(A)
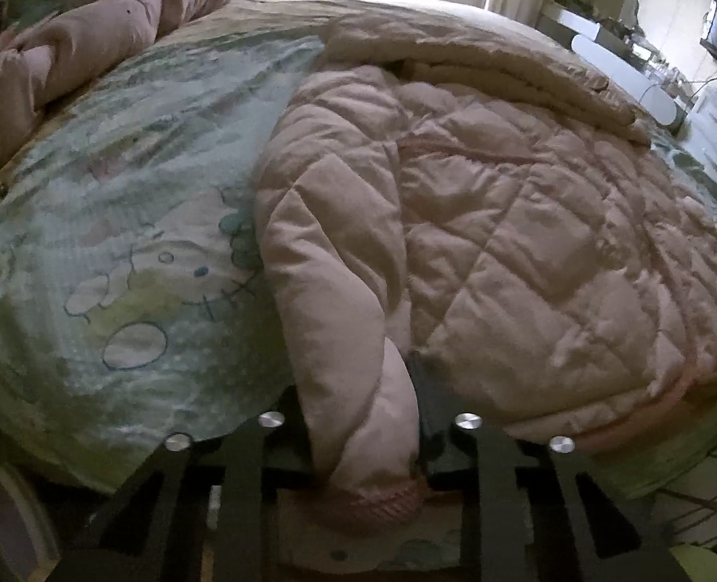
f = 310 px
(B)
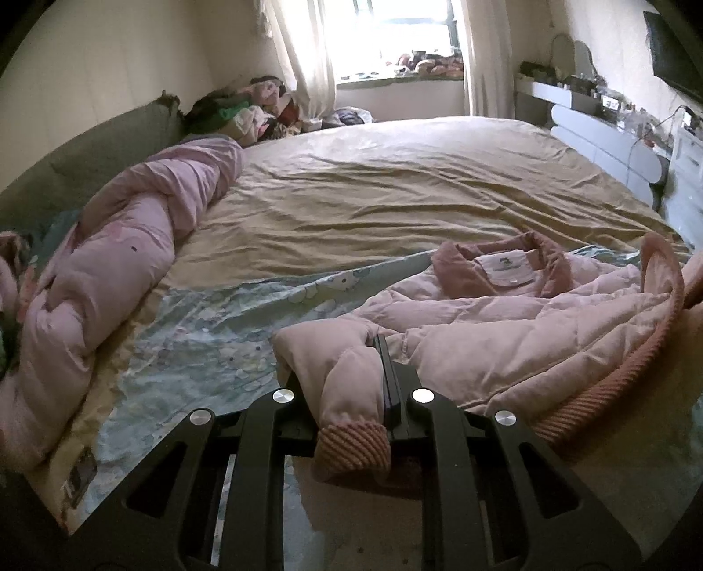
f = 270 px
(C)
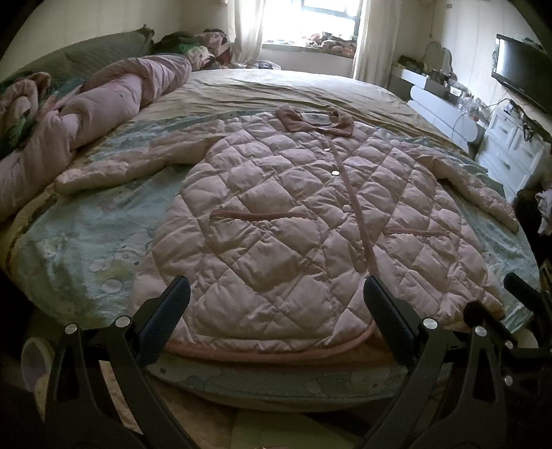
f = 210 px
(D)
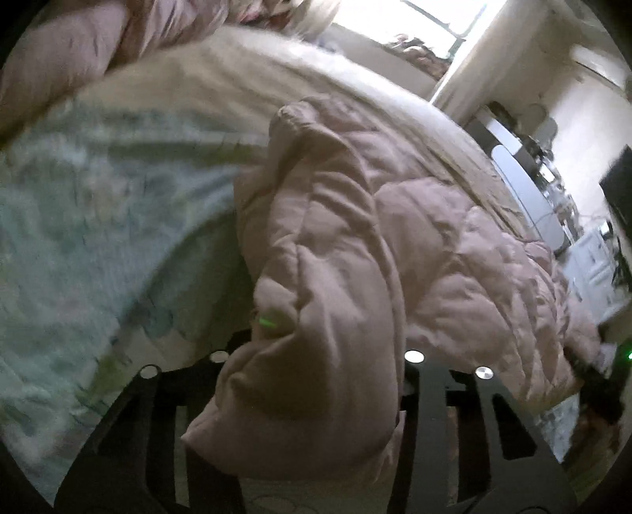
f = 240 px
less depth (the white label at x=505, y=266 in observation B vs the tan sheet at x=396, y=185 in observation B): The white label.
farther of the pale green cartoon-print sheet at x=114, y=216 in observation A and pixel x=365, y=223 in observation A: The pale green cartoon-print sheet at x=114, y=216 in observation A.
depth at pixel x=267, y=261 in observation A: 11.0 centimetres.
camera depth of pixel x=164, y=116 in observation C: 66.7 centimetres.
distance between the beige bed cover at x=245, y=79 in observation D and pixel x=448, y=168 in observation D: 52.2 centimetres.
